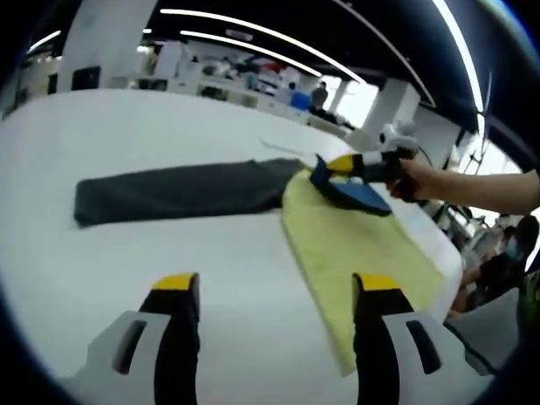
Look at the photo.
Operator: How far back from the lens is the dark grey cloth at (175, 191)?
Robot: about 22.3 cm
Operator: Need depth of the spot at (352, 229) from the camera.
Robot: about 29.5 cm
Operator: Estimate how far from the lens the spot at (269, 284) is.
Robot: about 17.0 cm
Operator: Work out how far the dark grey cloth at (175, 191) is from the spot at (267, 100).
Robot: about 232.1 cm
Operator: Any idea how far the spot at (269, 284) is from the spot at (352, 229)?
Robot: about 19.2 cm
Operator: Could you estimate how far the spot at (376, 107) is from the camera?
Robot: about 365.4 cm
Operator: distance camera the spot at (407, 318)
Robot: about 5.2 cm
